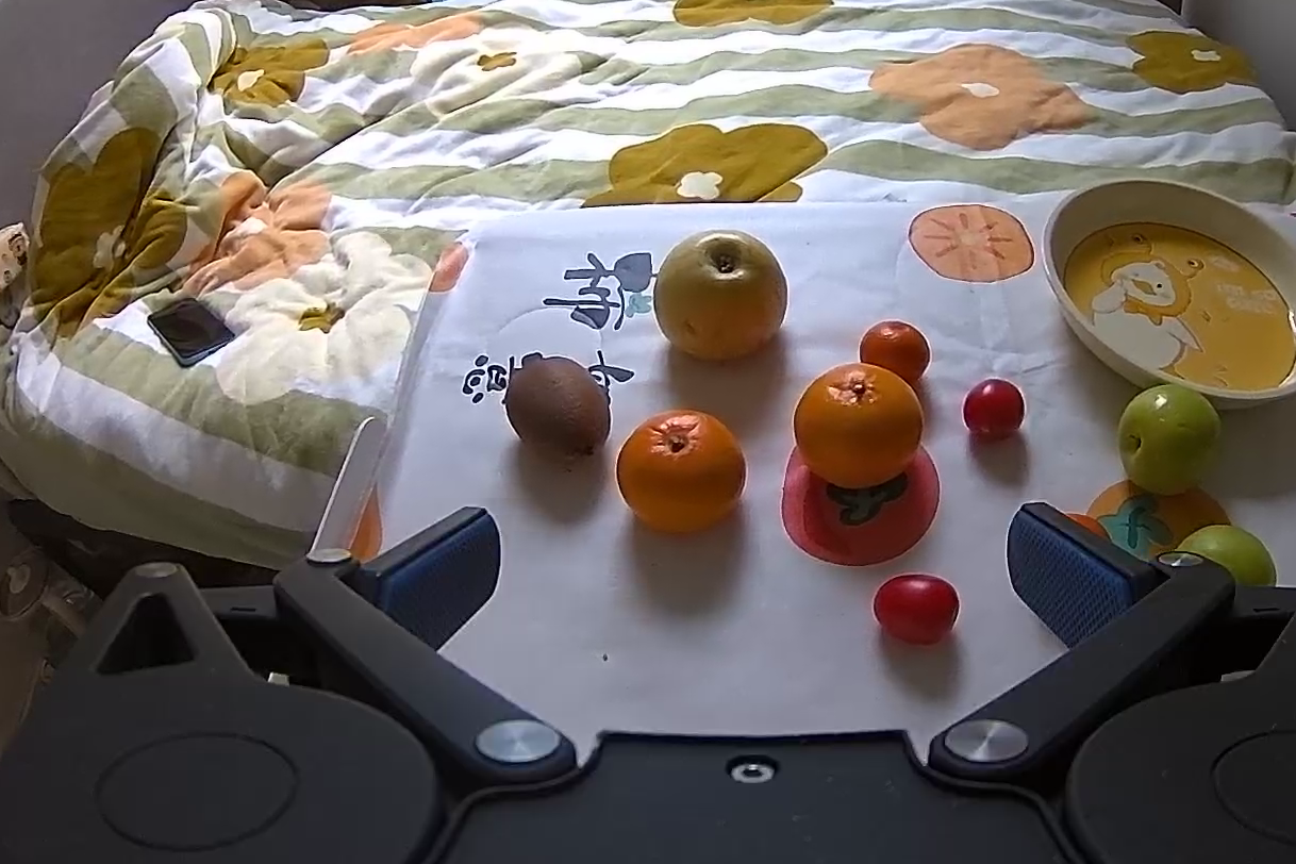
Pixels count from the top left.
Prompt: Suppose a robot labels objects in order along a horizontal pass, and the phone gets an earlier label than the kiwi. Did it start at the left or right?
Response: left

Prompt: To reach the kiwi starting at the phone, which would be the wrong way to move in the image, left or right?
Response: left

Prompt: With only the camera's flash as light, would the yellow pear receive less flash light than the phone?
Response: no

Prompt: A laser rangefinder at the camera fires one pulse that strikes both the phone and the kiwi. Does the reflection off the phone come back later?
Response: yes

